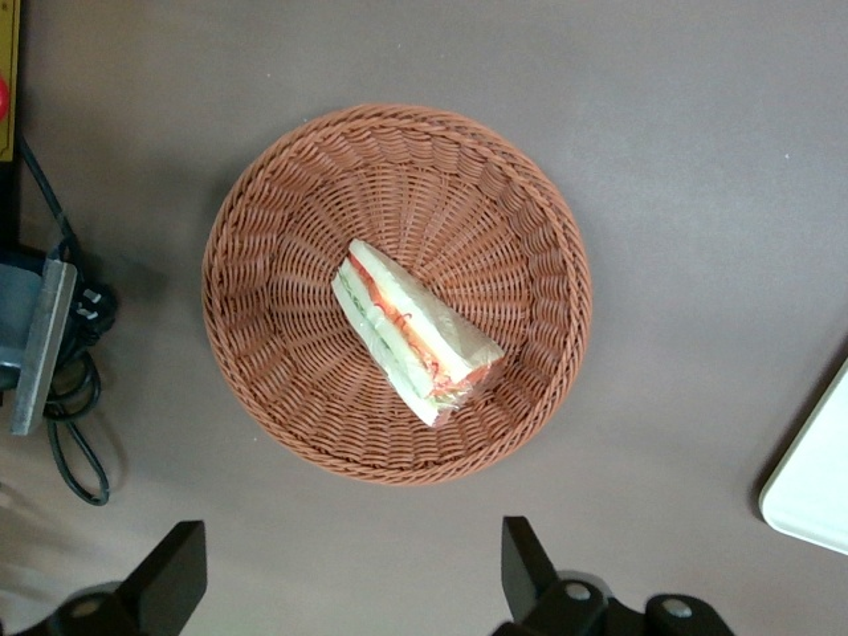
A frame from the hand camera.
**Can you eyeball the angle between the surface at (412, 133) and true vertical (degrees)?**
About 27°

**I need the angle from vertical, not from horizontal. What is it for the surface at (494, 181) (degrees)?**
About 25°

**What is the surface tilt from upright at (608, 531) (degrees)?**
About 90°

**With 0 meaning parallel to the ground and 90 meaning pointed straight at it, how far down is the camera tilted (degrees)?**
About 73°

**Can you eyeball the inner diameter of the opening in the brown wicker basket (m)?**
About 0.273 m

